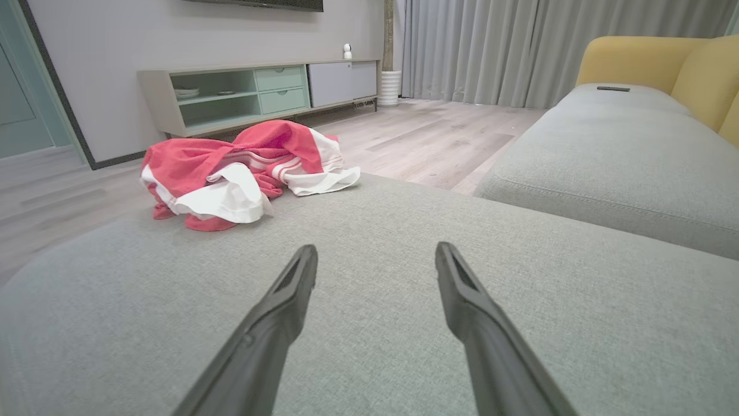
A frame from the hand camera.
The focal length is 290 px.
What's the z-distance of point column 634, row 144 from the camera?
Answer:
~65.5 centimeters
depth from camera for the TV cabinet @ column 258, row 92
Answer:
~211.9 centimeters
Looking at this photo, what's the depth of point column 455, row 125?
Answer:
~258.3 centimeters
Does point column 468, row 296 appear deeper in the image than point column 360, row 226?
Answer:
nope
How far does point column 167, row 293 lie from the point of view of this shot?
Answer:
~25.5 centimeters
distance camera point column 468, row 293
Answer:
~8.0 centimeters
